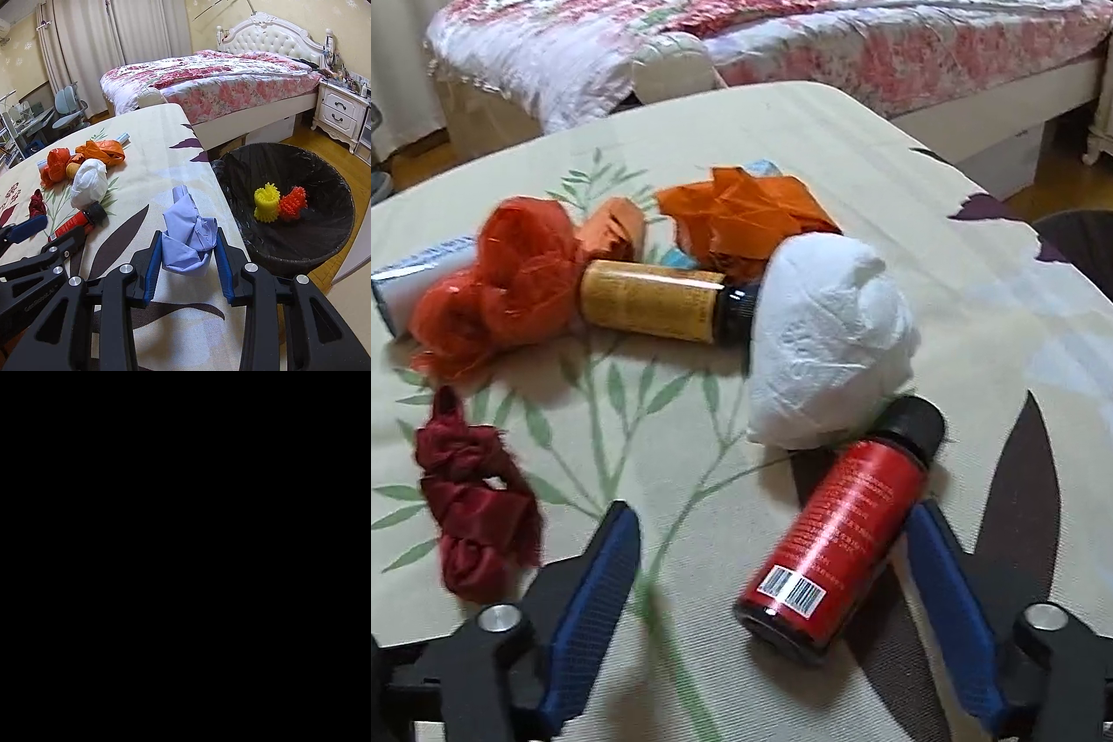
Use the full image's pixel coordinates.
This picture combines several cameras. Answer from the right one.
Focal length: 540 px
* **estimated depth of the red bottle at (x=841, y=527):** 113mm
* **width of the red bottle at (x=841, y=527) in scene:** 22mm
